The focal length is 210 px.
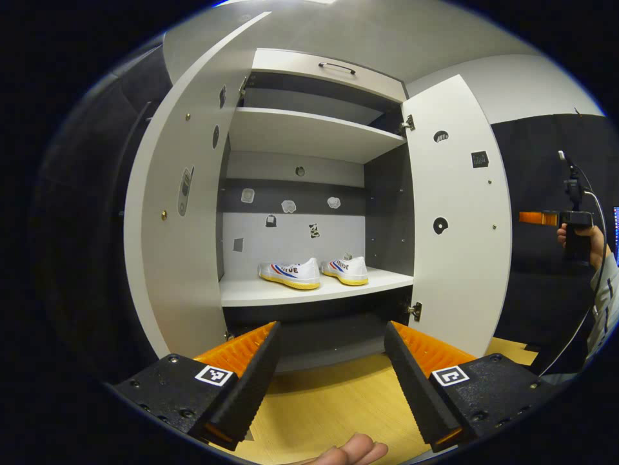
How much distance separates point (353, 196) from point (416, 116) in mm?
368

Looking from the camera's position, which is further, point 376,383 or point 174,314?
point 376,383

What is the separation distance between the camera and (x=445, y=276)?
0.354 meters

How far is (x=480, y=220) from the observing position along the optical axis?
283mm

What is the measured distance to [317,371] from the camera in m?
0.439

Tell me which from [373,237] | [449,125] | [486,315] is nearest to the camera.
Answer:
[486,315]

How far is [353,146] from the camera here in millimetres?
567

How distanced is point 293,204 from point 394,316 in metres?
0.482

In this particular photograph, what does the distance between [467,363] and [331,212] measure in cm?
62.7

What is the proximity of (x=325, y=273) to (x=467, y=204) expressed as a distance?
1.296 ft

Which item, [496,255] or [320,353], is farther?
[320,353]

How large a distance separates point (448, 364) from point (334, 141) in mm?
607

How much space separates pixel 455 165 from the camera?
13.06 inches

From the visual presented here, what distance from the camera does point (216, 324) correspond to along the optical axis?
0.817 ft

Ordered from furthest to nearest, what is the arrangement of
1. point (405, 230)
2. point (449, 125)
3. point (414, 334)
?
point (405, 230) → point (449, 125) → point (414, 334)

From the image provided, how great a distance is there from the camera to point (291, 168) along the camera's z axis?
62.8 centimetres

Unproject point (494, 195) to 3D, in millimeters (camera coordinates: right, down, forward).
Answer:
(324, -78, 250)

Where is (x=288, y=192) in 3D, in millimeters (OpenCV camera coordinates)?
(-66, -140, 620)

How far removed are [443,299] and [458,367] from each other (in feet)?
1.243

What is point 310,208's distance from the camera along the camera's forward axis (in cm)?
64.2

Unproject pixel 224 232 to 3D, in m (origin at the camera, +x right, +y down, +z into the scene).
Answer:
(-0.249, -0.001, 0.567)

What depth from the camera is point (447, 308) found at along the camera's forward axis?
334mm

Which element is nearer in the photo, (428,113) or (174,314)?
(174,314)
